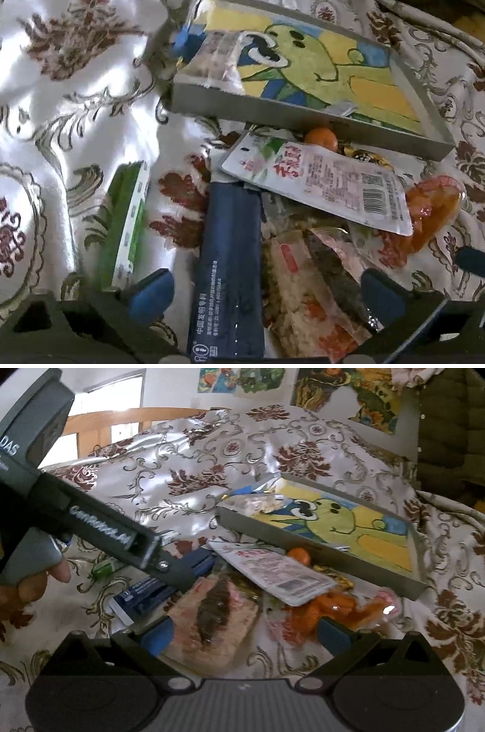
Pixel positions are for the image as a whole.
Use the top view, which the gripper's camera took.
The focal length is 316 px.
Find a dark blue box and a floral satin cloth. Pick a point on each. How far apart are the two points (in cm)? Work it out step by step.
Dark blue box: pixel (228, 268), depth: about 18.4 cm
Floral satin cloth: pixel (32, 83), depth: about 20.0 cm
Offset in the image plane: about 22.6 cm
Depth offset = 20.0 - 18.4 = 1.6 cm
Straight-line distance = sqrt(offset in the image plane^2 + depth offset^2) = sqrt(22.6^2 + 1.6^2) = 22.7 cm
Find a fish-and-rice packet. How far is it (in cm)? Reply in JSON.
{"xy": [306, 298], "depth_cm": 18.7}
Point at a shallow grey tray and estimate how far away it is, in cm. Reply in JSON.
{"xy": [306, 113], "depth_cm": 29.4}
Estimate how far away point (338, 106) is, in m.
0.36
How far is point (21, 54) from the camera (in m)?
0.21
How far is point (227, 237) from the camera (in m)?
0.20
